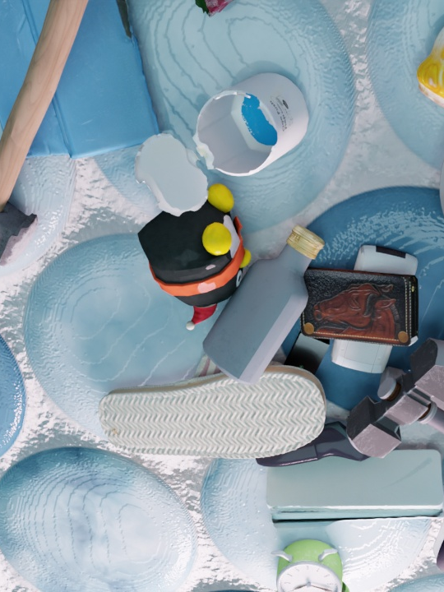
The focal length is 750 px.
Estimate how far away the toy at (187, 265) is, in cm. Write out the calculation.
Opposite edges: (159, 213), (212, 314)
Real size ≈ 11.3 cm
Size in the image = √((212 - 159)² + (314 - 213)²) = 114 px
Depth = focal length × real size / size in the image = 750 × 11.3 / 114 = 74.3 cm
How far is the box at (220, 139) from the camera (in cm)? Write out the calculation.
Opposite edges: (150, 190), (301, 90)
Real size ≈ 15.9 cm
Size in the image = √((301 - 150)² + (190 - 90)²) = 181 px
Depth = focal length × real size / size in the image = 750 × 15.9 / 181 = 65.9 cm
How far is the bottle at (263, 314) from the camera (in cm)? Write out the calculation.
Opposite edges: (313, 233), (224, 373)
Real size ≈ 16.7 cm
Size in the image = √((313 - 224)² + (373 - 233)²) = 166 px
Depth = focal length × real size / size in the image = 750 × 16.7 / 166 = 75.5 cm
